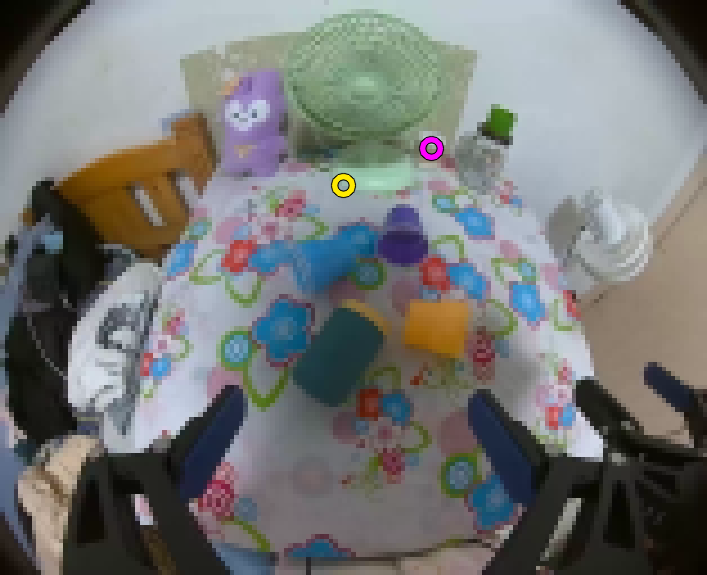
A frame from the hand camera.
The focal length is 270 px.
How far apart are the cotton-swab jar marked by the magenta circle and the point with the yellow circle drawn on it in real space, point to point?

Around 20.6 centimeters.

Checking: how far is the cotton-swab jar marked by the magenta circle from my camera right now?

Around 47.9 centimeters.

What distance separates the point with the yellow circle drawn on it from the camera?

Around 48.2 centimeters.

